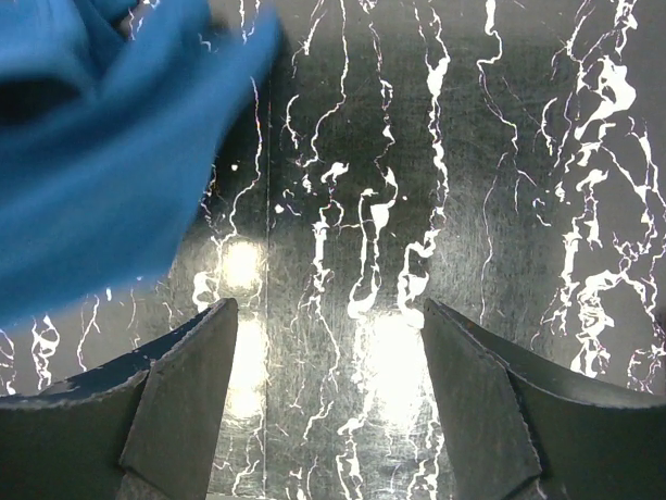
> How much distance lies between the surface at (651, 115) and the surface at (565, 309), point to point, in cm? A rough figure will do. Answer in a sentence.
The Euclidean distance from the surface at (651, 115) to the surface at (565, 309) measures 15 cm.
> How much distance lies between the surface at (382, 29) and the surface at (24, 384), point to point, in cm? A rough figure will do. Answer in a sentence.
The Euclidean distance from the surface at (382, 29) to the surface at (24, 384) measures 44 cm.
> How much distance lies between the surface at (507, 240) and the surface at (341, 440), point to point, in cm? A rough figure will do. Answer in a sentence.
The Euclidean distance from the surface at (507, 240) to the surface at (341, 440) measures 21 cm.
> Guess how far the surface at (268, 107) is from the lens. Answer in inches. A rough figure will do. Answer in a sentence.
The distance between the lens and the surface at (268, 107) is 13 in.
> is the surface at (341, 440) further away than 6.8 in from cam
Yes
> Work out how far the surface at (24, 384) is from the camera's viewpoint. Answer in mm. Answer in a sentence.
The surface at (24, 384) lies at roughly 387 mm from the camera.
